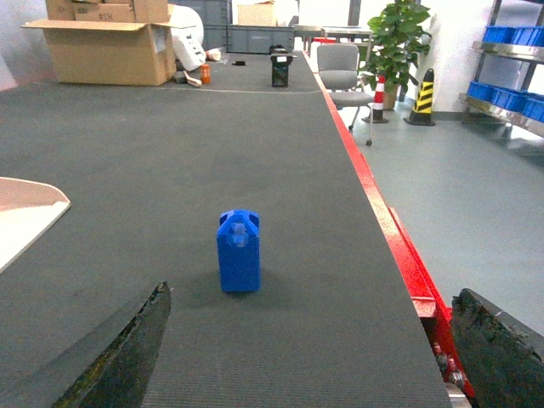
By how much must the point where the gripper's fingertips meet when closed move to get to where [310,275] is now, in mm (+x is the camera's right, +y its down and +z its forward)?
(35, 59, 333)

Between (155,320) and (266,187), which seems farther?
(266,187)

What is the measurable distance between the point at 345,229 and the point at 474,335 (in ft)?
1.473

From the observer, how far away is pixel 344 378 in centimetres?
31.3

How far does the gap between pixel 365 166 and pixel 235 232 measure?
0.480 metres

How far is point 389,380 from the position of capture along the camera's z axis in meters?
0.314

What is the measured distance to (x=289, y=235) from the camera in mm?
514

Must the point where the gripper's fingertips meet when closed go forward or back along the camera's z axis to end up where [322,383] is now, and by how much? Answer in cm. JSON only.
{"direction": "forward", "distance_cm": 20.8}

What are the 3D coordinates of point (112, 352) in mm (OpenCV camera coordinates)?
(-34, 29, 71)

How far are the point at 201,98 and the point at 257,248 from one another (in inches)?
43.31

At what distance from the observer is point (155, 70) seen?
148.0 cm

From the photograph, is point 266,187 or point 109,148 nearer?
point 266,187

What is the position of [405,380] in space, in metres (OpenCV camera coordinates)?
(0.119, 0.156, 0.313)

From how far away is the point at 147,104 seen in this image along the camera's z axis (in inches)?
47.44

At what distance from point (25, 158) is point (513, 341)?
0.935 metres

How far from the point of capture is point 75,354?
2.75 inches

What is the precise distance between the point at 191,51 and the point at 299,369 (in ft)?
6.540

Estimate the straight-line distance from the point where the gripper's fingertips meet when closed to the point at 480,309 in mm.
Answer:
46

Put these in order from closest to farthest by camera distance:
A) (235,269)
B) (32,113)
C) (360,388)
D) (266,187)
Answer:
(360,388)
(235,269)
(266,187)
(32,113)

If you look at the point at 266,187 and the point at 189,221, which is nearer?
the point at 189,221

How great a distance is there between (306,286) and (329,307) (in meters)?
0.042

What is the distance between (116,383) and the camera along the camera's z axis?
0.238 ft

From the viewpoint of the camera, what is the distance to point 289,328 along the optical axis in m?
0.362

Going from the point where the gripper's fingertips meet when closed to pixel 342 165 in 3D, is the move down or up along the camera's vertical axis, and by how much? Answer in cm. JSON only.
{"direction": "up", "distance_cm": 12.8}

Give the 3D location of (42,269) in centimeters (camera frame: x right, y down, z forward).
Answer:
(-29.8, 7.4, 43.6)

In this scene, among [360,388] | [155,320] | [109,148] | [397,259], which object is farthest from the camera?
[109,148]

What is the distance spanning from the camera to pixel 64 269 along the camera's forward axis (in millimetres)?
435
